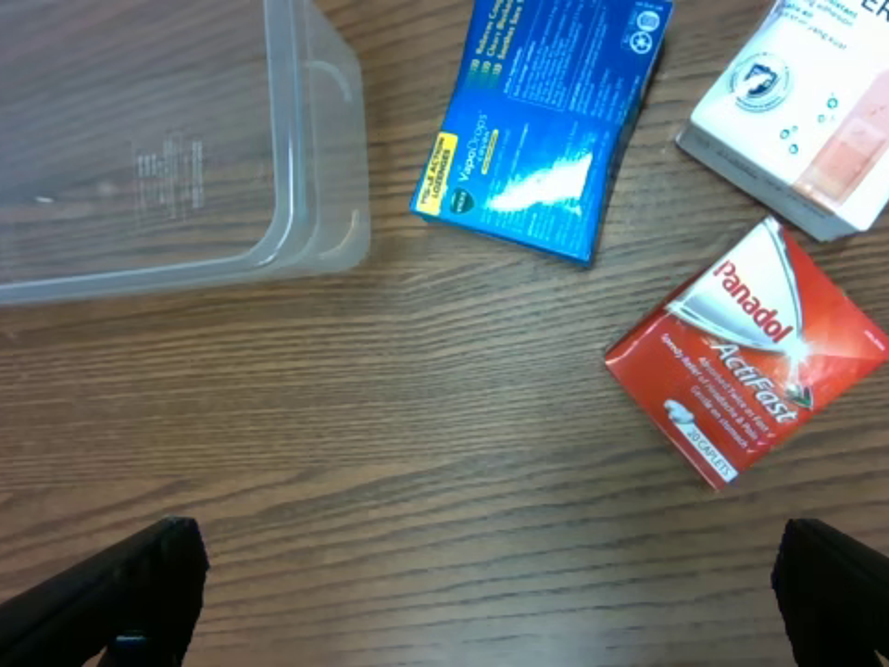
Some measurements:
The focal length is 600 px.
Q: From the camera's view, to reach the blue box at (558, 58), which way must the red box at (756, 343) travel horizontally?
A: left
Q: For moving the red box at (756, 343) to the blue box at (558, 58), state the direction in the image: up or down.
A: up
